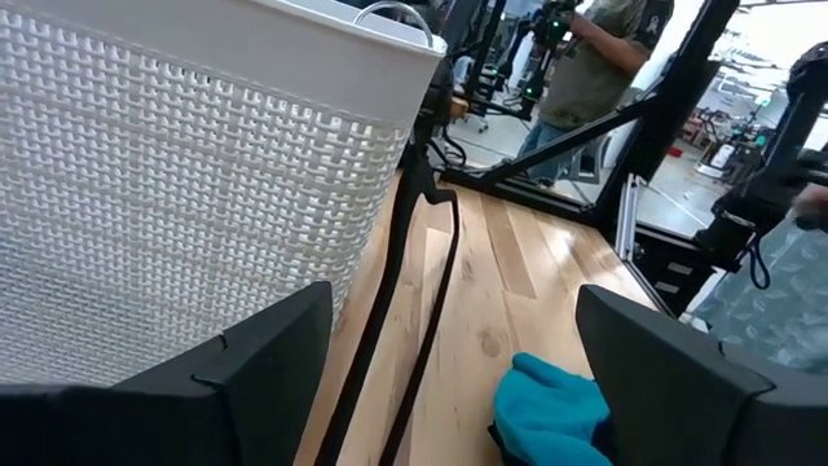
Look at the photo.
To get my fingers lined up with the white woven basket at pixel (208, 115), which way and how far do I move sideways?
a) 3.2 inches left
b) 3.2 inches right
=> a) 3.2 inches left
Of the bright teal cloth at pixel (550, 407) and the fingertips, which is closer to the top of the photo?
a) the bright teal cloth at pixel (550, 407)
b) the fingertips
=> b) the fingertips
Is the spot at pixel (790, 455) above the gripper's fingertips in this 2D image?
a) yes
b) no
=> b) no
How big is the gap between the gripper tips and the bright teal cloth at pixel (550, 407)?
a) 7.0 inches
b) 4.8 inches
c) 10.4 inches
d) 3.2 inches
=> c) 10.4 inches
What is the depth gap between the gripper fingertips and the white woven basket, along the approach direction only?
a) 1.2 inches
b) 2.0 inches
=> b) 2.0 inches
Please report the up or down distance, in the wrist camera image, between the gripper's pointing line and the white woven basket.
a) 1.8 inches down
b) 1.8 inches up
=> b) 1.8 inches up
